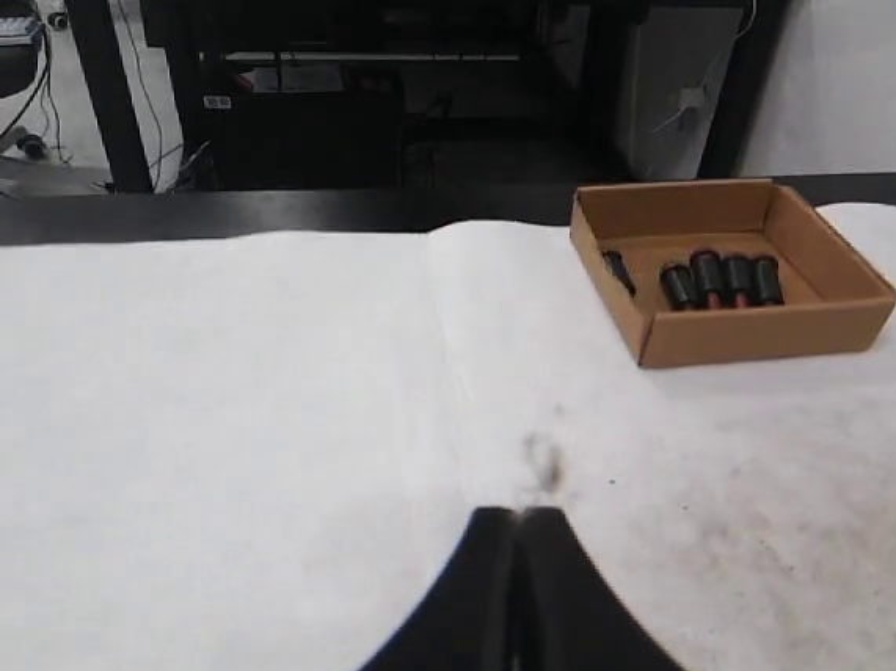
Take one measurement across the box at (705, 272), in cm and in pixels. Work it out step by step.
Actual size ≈ 17.4 cm
Edges: (592, 280), (869, 261)
Size in the image = √((869 - 592)² + (280 - 261)²) = 278 px
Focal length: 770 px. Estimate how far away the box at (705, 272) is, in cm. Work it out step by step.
Depth = focal length · actual size / size in the image = 770 · 17.4 / 278 = 48.2 cm
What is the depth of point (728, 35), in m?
1.434
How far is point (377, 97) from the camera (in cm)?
162.4
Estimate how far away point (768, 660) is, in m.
0.311
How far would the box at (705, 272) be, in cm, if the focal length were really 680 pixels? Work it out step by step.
Depth = focal length · actual size / size in the image = 680 · 17.4 / 278 = 42.6 cm
